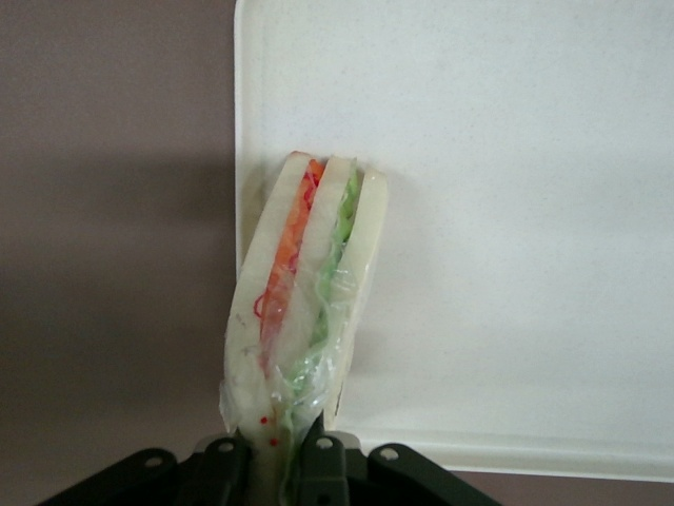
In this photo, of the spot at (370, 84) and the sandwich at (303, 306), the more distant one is the spot at (370, 84).
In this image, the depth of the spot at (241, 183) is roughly 20.8 cm.
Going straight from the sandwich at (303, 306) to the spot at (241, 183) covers 10.0 cm.
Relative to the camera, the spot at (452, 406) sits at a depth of 24.7 cm.
